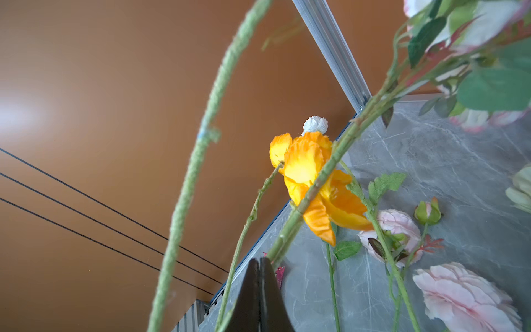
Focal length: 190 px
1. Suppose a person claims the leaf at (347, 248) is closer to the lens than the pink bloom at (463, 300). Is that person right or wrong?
wrong
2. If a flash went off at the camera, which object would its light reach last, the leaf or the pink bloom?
the leaf
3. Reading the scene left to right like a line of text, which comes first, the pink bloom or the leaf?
the leaf
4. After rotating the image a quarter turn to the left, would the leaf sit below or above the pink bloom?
below
